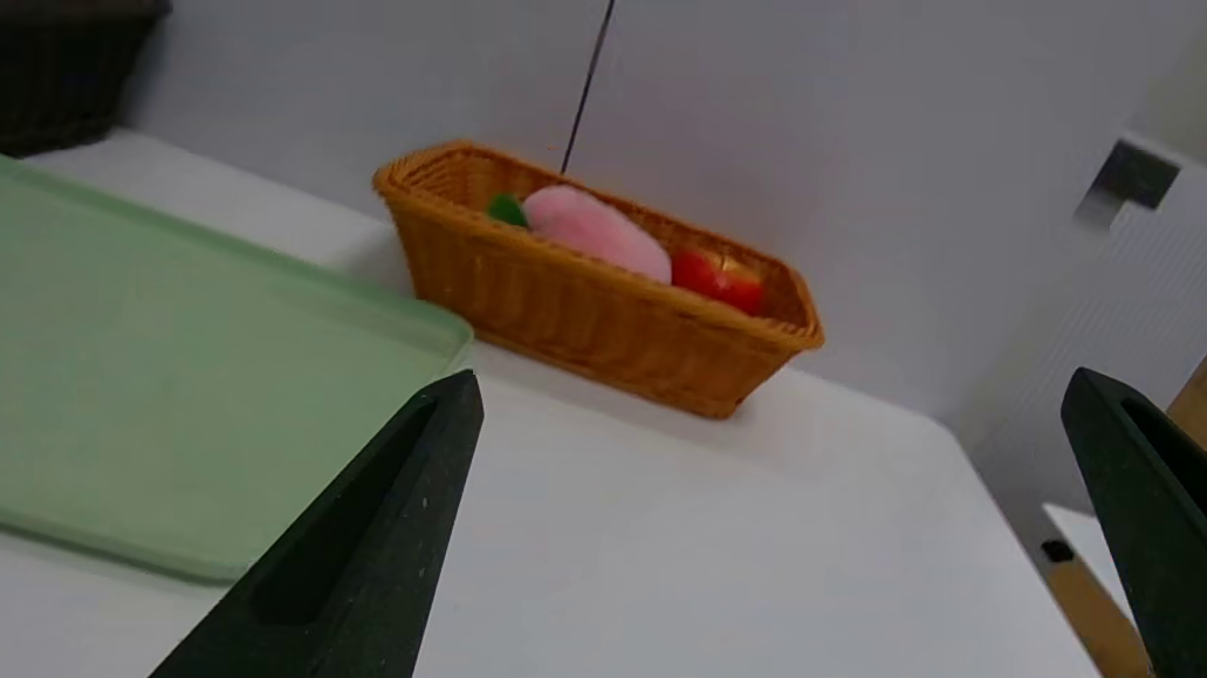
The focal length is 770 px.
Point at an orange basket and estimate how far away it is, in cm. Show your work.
Location: (591, 300)
Opposite edges: (386, 206), (792, 359)
Size in pixels = sqrt((792 - 386)^2 + (359 - 206)^2) = 434 px
True size ≈ 25.9 cm
Depth = focal length * true size / size in pixels = 770 * 25.9 / 434 = 46.0 cm
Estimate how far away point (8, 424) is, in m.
0.281
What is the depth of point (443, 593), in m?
0.295
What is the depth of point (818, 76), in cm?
58.3
